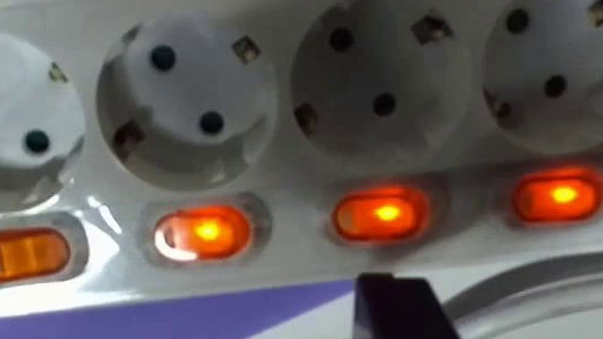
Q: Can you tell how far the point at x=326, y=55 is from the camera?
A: 197mm
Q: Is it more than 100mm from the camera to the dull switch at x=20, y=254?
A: yes
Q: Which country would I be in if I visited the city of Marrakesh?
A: Morocco
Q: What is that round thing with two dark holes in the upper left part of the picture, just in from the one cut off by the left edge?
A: It's an electrical socket.
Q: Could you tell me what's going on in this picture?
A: It's a close-up of a white power strip with round sockets above a row of orange-red switches, three of them glowing and the leftmost one unlit.
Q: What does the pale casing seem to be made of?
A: Glossy white plastic
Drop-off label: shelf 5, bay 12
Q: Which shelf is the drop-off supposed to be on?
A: It should go on shelf 5.
